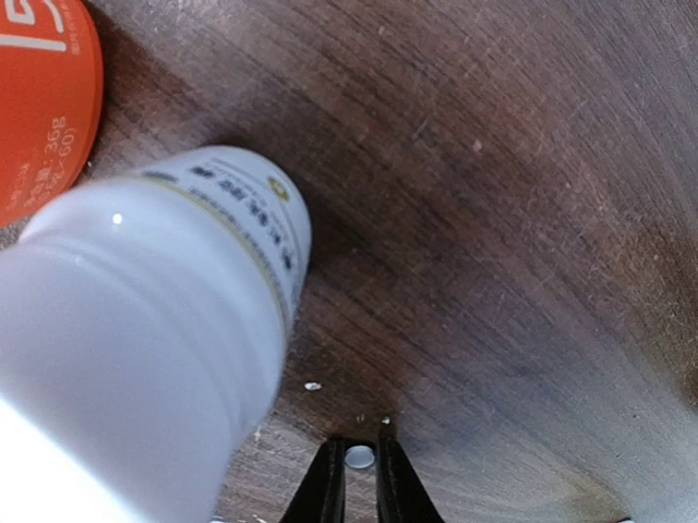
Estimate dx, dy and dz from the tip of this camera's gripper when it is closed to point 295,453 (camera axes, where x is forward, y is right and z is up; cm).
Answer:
(0.1, -1.8, 0.0)

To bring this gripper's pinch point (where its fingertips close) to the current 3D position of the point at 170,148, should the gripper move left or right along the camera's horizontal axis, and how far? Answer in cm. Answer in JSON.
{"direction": "left", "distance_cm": 3.7}

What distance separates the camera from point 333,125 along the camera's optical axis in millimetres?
62

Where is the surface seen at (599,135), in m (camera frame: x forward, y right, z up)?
(0.062, 0.050, 0.025)

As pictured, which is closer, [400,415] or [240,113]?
[240,113]

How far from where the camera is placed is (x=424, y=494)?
0.065 m

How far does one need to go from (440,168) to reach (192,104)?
4.8 centimetres

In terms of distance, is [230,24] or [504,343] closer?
[230,24]

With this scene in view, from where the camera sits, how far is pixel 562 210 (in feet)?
0.222

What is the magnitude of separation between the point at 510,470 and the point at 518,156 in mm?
96

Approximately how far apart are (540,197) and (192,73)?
71mm

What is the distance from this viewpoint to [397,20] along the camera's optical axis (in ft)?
0.181

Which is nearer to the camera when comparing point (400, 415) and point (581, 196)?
point (581, 196)

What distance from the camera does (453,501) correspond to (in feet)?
0.343

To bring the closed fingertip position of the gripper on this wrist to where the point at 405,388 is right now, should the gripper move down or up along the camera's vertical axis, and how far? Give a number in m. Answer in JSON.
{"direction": "up", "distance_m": 0.024}

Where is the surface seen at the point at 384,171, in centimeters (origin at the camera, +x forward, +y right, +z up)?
(6.5, 0.5, 1.6)

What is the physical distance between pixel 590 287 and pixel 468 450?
0.057 m

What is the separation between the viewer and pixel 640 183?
0.065 meters

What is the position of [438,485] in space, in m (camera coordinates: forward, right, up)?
(0.100, 0.027, -0.072)

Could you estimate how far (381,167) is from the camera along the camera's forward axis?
0.065 meters

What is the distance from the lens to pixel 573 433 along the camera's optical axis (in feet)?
0.306

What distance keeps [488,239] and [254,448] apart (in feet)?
0.271

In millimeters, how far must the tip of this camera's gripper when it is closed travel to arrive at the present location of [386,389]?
26

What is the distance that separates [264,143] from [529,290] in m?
0.062

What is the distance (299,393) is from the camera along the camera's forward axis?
0.085 meters
